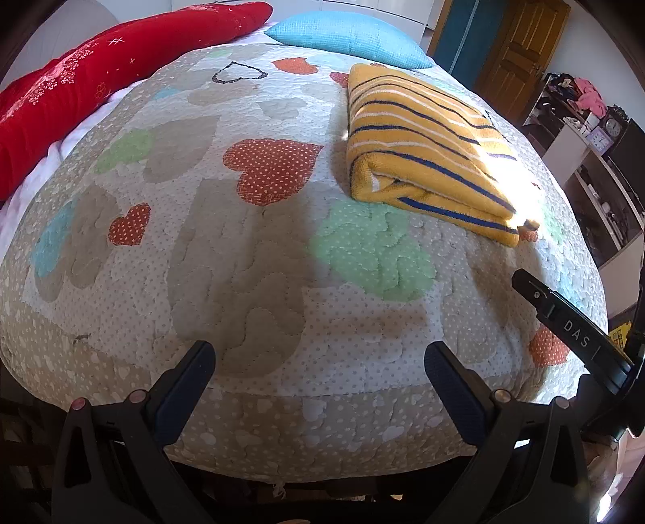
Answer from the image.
<question>What's the distance to the folded sweater near (x=419, y=148) from the camera position? Roughly is fine. Don't use digits.</question>
<answer>fifteen centimetres</answer>
<question>which of pixel (x=255, y=62) and the bed quilt near (x=250, y=258) does the camera see from farther away</question>
<answer>pixel (x=255, y=62)</answer>
<question>What's the distance to pixel (x=194, y=238) from the camera position? Roughly is fine. Don't use digits.</question>
<answer>fifteen centimetres</answer>
<question>Compare the depth of pixel (x=386, y=309) and pixel (x=465, y=124). Which is farther?</question>
<answer>pixel (x=465, y=124)</answer>
